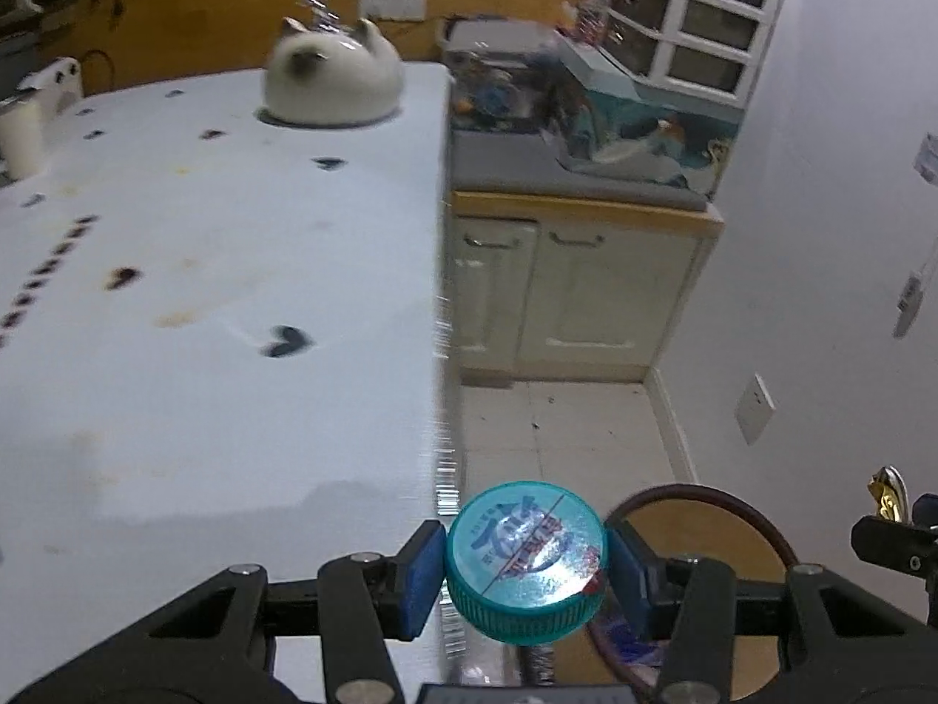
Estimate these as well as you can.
<question>Depth estimate for the teal bottle cap, please. Tell me briefly.</question>
<answer>Its depth is about 136 millimetres.</answer>
<question>Find the true width of the teal bottle cap. Tell me briefly.</question>
<answer>Best guess: 39 millimetres.</answer>
<question>What is the distance between the teal bottle cap at (527, 545) and the round brown-rimmed trash bin at (678, 518), measured point to point? Tell me briefly.</question>
<answer>Roughly 486 millimetres.</answer>
